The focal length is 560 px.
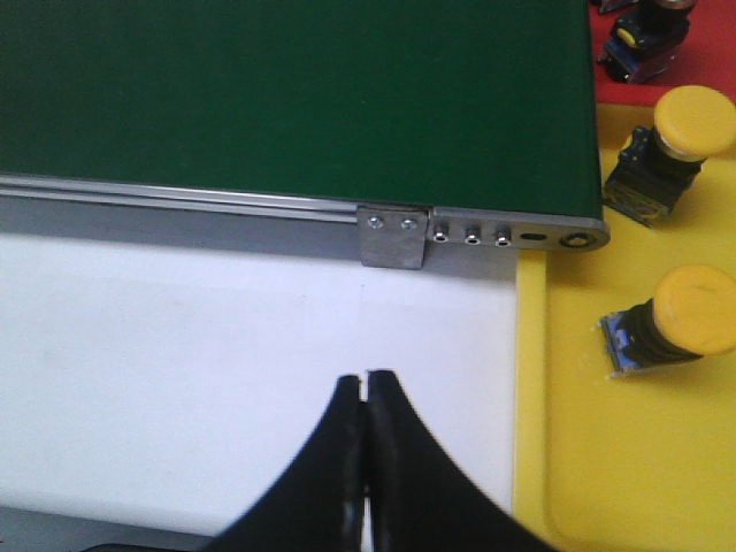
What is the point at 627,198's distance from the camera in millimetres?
314

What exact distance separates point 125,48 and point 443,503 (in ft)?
0.964

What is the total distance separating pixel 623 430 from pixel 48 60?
344 mm

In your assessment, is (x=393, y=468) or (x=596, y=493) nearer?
(x=393, y=468)

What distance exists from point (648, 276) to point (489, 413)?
4.63 inches

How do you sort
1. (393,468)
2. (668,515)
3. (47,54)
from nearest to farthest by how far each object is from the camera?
(393,468) → (668,515) → (47,54)

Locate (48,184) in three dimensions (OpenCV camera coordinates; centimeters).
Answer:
(-14.9, -3.7, 26.9)

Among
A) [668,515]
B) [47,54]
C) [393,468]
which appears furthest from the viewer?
[47,54]

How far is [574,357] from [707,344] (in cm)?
7.9

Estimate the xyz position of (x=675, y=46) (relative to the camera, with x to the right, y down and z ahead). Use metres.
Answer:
(0.182, -0.126, 0.333)

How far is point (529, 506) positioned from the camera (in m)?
0.247

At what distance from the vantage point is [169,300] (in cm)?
31.6

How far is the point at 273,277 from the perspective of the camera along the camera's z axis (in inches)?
12.60

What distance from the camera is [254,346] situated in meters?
0.305

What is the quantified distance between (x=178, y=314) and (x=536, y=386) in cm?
19.1

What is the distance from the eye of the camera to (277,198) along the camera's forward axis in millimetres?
262

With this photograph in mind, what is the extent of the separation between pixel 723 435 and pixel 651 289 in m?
0.079

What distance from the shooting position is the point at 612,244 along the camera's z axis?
12.62 inches

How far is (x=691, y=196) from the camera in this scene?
1.084 ft

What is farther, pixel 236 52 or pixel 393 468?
pixel 236 52

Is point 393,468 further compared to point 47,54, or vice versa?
point 47,54

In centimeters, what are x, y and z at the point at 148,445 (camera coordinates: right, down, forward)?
(-10.8, 9.2, 28.7)

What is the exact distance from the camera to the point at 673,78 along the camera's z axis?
36.0cm
